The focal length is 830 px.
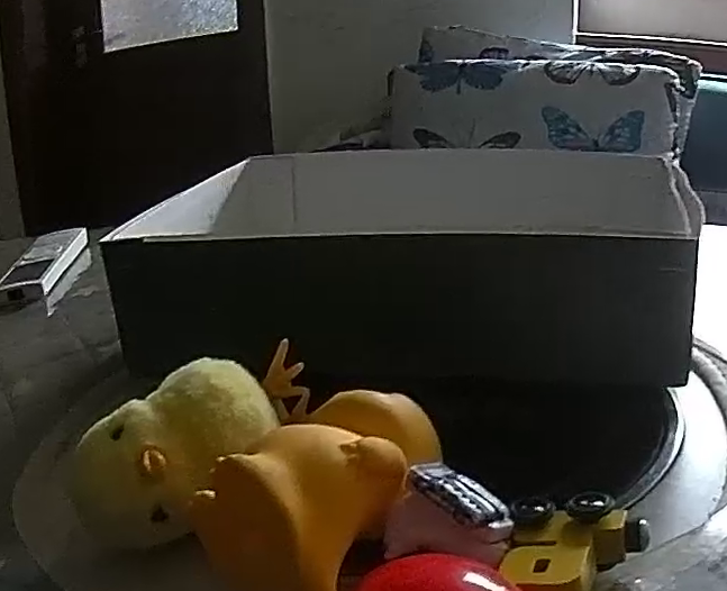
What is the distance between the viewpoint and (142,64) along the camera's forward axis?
8.234 ft

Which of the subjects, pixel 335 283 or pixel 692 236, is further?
pixel 335 283

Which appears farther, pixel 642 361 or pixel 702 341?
pixel 702 341

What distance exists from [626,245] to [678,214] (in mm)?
99

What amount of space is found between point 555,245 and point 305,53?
1.924m

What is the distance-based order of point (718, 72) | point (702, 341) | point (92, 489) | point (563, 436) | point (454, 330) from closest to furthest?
1. point (92, 489)
2. point (563, 436)
3. point (454, 330)
4. point (702, 341)
5. point (718, 72)

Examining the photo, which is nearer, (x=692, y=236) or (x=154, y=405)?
(x=154, y=405)

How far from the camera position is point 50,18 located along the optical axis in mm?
2495

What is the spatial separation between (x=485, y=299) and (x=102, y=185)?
97.80 inches

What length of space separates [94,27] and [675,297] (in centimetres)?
258.7

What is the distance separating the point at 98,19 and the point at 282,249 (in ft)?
8.161

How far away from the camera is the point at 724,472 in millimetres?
289

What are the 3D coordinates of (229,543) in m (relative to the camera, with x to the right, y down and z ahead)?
(-0.038, 0.067, 0.224)

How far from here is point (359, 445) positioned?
0.236 meters

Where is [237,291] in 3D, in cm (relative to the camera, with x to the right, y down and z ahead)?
(-5.9, -0.3, 38.9)

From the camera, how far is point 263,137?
230.4 cm

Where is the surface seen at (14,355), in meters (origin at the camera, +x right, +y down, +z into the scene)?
(-0.212, 0.026, 0.477)

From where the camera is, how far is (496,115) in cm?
171.8

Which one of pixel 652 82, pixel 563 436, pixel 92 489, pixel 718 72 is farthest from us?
pixel 718 72

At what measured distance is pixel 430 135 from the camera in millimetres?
1768

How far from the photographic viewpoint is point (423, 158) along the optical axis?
0.543 meters

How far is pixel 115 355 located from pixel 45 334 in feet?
0.263

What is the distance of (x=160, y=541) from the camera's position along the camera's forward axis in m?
0.263
